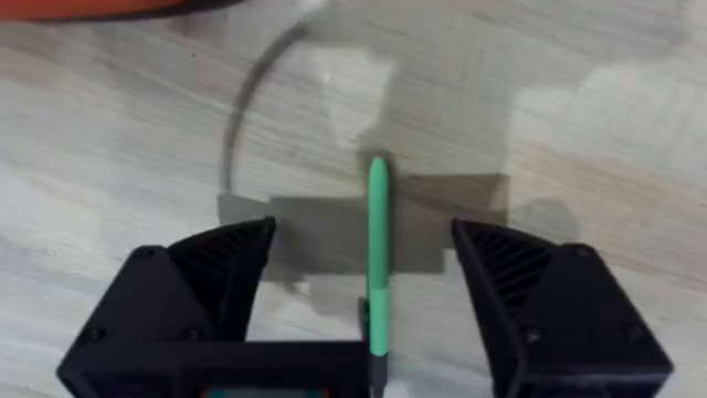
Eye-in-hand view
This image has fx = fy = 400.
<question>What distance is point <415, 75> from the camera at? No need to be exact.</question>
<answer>It's 19 centimeters away.</answer>
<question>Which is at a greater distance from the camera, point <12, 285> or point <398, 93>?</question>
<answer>Point <12, 285> is farther.</answer>
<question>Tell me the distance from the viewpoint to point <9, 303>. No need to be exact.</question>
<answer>Its depth is about 25 centimeters.</answer>
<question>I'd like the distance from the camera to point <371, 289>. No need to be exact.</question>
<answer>Point <371, 289> sits about 22 centimeters away.</answer>
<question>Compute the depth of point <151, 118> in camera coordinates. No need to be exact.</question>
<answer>Around 21 centimeters.</answer>
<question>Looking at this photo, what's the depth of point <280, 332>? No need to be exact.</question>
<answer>I'd say 24 centimeters.</answer>
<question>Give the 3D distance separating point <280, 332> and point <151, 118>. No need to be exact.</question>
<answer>Estimated: 14 centimeters.</answer>
